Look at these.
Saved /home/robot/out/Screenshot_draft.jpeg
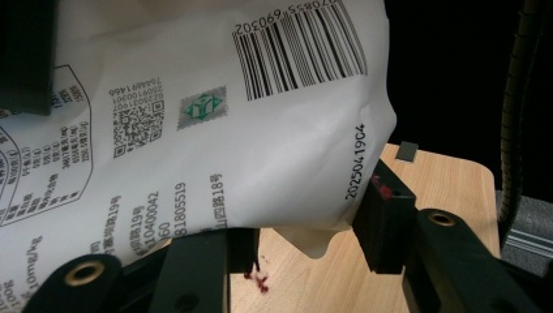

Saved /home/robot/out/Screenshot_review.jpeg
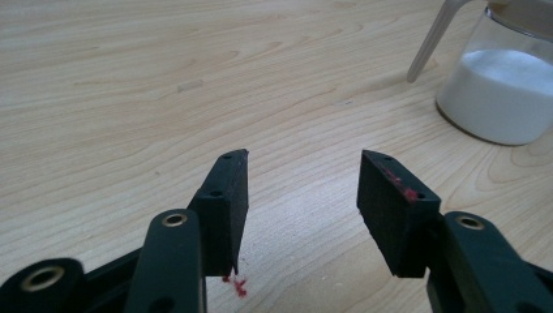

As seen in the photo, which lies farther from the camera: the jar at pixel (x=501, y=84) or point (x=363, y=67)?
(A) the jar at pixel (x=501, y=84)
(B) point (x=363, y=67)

(B) point (x=363, y=67)

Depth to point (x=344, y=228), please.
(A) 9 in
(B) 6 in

(B) 6 in

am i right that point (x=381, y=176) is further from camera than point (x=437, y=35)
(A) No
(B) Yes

(A) No

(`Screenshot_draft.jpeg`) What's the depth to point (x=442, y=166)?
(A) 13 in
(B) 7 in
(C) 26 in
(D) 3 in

(A) 13 in

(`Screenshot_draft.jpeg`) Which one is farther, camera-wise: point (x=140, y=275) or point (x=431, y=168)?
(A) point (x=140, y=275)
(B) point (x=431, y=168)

(B) point (x=431, y=168)

